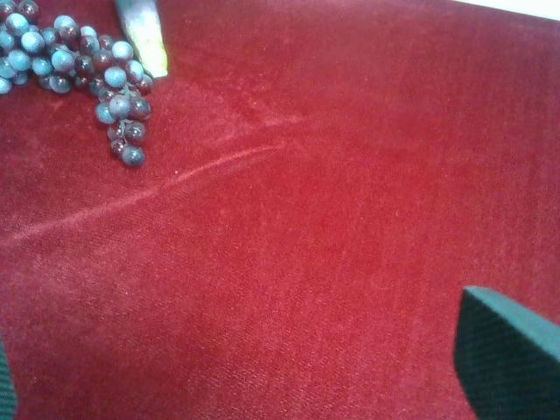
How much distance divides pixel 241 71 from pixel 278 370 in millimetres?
315

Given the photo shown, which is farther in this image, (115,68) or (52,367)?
(115,68)

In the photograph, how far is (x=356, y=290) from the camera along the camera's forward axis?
410 mm

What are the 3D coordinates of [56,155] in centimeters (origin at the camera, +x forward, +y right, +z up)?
(47.7, -20.1, 5.8)

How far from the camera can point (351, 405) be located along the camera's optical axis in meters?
0.361

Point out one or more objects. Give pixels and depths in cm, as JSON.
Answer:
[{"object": "grapes", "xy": [79, 65], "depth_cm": 49.9}]

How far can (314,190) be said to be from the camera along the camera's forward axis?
46.4 centimetres

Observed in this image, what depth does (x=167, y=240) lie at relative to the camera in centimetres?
43.0

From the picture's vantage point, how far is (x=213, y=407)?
0.356 metres

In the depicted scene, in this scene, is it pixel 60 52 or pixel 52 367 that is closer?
pixel 52 367

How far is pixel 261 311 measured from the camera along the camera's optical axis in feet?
1.301

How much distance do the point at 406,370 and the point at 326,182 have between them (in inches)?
6.82

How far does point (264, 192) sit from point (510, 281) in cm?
20.9

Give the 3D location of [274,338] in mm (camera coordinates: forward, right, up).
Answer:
(385, -8, -84)

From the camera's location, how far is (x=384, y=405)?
0.362 metres

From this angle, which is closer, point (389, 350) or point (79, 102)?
point (389, 350)

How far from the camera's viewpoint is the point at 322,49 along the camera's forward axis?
1.888ft

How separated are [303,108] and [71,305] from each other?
275 mm
